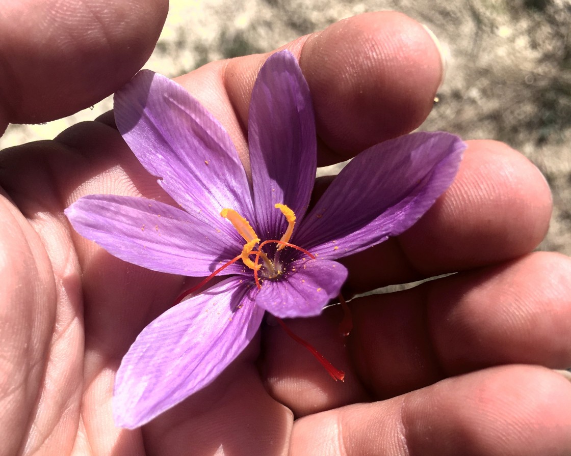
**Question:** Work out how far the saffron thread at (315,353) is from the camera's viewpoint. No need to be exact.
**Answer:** 12 centimeters.

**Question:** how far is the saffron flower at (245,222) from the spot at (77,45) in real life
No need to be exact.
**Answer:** 4 centimeters.

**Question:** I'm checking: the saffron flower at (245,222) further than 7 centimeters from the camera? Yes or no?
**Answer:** Yes.

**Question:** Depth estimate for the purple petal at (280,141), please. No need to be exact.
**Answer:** 12 centimeters.

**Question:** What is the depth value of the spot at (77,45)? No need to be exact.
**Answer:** 12 centimeters.

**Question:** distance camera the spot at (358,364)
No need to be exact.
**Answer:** 13 centimeters.

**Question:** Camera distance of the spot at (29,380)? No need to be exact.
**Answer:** 11 centimeters.

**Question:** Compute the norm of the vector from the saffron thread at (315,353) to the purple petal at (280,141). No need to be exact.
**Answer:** 3 centimeters.

